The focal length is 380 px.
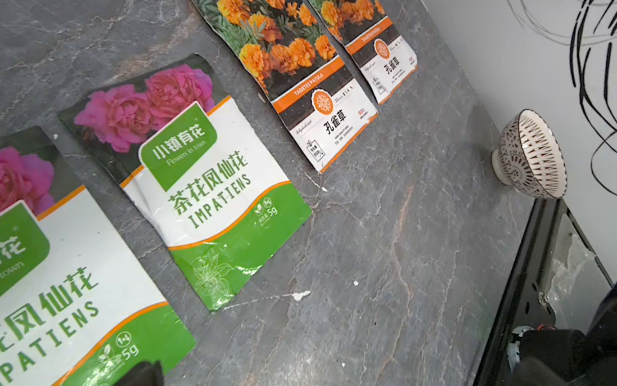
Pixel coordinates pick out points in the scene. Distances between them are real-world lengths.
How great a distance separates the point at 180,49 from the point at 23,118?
10.9 cm

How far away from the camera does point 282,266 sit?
0.938ft

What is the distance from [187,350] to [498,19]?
0.55 meters

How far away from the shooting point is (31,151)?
215mm

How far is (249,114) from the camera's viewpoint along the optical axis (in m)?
0.30

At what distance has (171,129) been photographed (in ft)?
0.85

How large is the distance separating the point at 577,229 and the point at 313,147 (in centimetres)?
52.0

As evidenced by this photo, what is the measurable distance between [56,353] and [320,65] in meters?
0.28

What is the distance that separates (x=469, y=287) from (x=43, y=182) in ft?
1.25

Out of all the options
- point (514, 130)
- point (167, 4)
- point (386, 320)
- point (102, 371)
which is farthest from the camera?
point (514, 130)

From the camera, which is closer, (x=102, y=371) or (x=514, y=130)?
(x=102, y=371)

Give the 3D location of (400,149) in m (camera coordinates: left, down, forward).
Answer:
(-0.099, -0.044, 0.398)

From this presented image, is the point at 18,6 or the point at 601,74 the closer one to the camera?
the point at 18,6

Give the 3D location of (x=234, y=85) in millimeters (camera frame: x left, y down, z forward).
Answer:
(58, -82, 302)

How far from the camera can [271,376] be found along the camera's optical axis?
10.35 inches

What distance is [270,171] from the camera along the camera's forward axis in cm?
29.9

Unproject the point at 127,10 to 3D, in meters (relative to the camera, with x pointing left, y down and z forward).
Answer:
(0.127, -0.122, 0.267)

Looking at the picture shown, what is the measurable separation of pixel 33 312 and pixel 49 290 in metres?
0.01

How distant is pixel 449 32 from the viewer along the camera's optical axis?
565 mm

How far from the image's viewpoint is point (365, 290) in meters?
0.32

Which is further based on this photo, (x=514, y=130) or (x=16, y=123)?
(x=514, y=130)

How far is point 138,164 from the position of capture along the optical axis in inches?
9.45

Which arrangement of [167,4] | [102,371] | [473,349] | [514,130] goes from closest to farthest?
[102,371] < [167,4] < [473,349] < [514,130]
